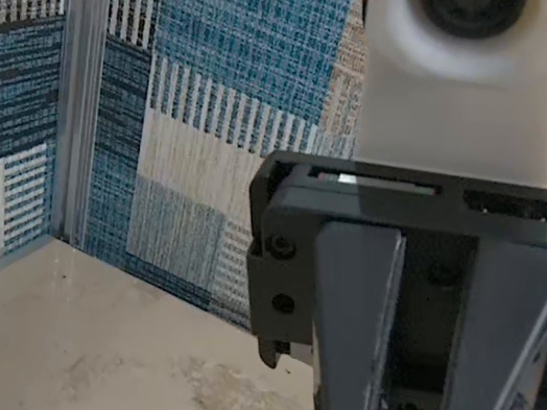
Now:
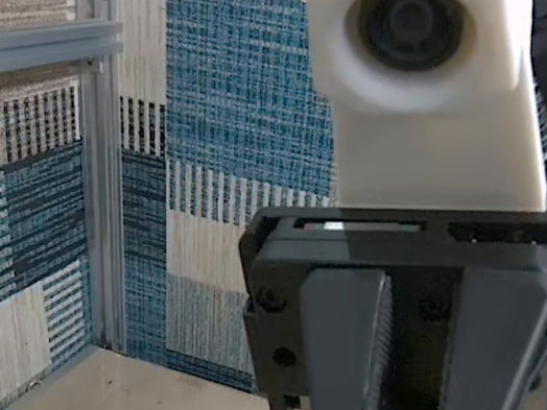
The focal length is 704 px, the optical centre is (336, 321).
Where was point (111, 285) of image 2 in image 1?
[76, 175]
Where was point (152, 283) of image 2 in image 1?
[120, 181]
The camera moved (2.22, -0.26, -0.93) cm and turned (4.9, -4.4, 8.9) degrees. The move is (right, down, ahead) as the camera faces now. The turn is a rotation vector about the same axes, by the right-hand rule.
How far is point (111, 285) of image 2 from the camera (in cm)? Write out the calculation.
Same point in image 1: (76, 175)
Lens distortion: small, but non-square pixels can throw off triangulation
Depth by eye ≈ 94.9 cm
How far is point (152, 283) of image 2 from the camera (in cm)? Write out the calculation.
Same point in image 1: (120, 181)
Lens distortion: small, but non-square pixels can throw off triangulation
Depth by eye ≈ 94.7 cm
